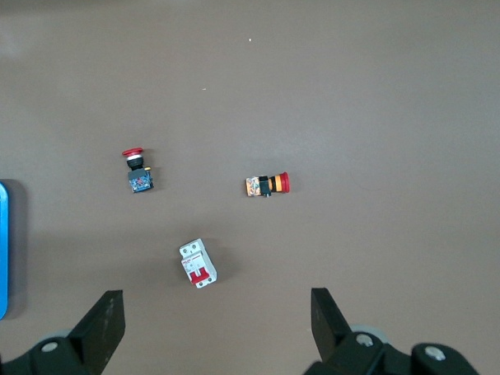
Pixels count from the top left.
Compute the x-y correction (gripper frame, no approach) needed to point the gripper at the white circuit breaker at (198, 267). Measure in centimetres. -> Left by 5.1cm, then down by 13.2cm
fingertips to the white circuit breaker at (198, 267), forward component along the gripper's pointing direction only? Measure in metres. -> 0.358m
